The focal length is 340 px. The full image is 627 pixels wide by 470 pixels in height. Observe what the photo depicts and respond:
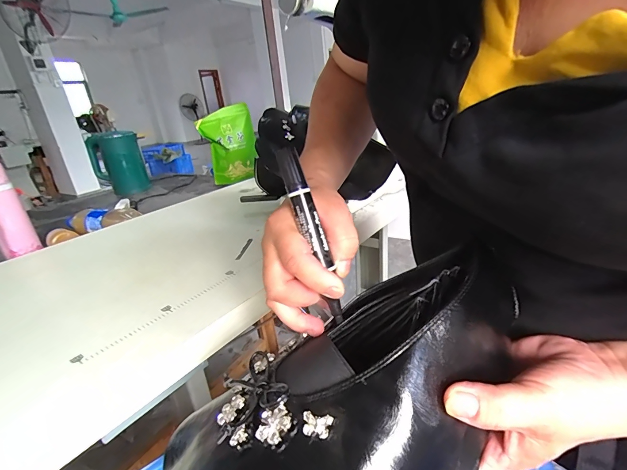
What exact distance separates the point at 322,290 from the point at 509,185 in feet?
0.43

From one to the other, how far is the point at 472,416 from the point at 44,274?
0.66 meters

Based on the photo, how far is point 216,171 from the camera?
1245 mm

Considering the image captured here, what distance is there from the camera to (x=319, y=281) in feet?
0.77

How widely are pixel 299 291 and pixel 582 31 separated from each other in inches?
8.09

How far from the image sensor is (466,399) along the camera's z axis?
6.93 inches

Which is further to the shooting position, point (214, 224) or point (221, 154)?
point (221, 154)

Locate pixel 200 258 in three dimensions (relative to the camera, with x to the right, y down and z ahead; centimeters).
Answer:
(-18.4, 3.8, 54.8)

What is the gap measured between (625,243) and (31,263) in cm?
78.7

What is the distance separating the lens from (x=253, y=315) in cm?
42.1

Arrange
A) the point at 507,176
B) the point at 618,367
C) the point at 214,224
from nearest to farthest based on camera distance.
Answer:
the point at 507,176 → the point at 618,367 → the point at 214,224

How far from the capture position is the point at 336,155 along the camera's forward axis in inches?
13.04

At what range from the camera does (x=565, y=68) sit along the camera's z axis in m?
0.13

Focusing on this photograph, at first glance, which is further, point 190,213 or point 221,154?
point 221,154

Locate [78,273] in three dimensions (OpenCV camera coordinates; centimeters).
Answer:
(-38.9, 6.3, 55.6)

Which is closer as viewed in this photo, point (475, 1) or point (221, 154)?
point (475, 1)

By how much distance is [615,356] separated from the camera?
20.0 centimetres

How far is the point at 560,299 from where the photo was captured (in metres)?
0.23

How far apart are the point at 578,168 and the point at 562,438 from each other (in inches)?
5.84

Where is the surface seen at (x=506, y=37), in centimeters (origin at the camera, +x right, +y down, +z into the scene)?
(8.8, -9.1, 15.4)

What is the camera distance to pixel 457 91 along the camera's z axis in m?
0.17

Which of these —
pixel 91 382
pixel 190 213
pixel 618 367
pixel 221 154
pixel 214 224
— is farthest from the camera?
pixel 221 154
